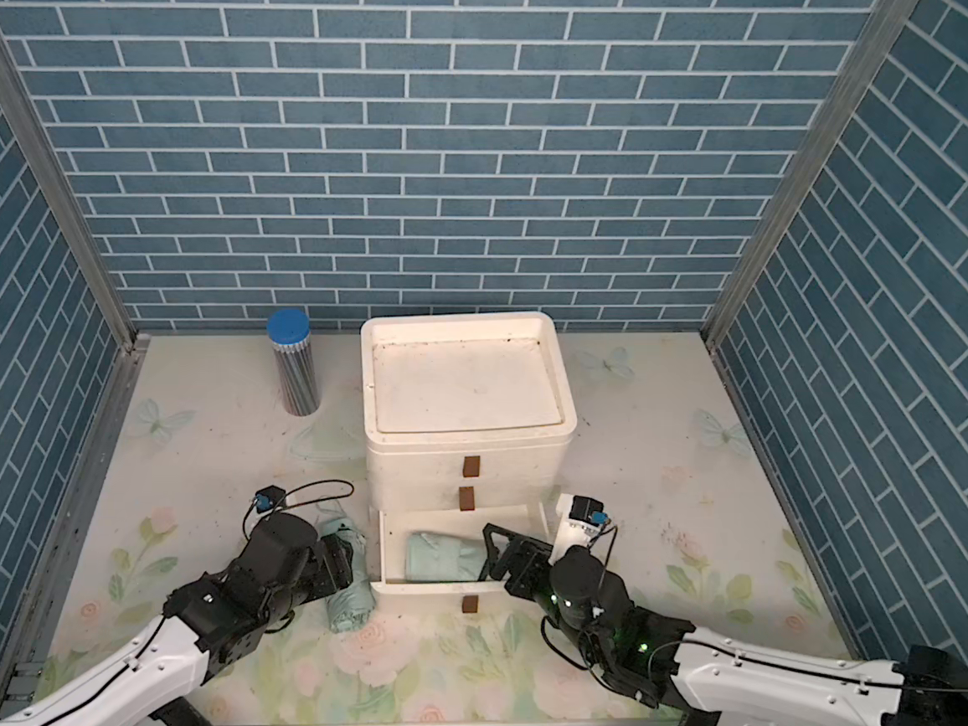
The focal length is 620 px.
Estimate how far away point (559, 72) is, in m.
0.88
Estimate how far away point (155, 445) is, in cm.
107.3
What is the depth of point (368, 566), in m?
0.92
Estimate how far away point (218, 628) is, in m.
0.58
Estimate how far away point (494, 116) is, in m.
0.93
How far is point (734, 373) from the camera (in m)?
1.22
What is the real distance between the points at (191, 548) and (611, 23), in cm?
96.4
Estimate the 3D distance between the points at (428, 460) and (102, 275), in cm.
73.3
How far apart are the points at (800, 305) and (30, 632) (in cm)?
129.8
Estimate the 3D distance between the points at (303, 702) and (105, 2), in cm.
95.8
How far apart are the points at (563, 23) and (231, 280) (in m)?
0.70
